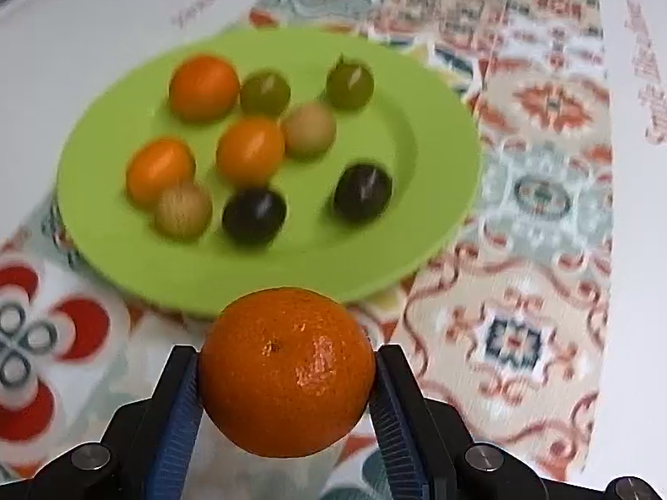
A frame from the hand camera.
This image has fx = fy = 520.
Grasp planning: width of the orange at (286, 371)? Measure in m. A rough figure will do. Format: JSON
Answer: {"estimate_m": 0.04}
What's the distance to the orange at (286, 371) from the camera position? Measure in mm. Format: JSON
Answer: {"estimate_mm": 102}
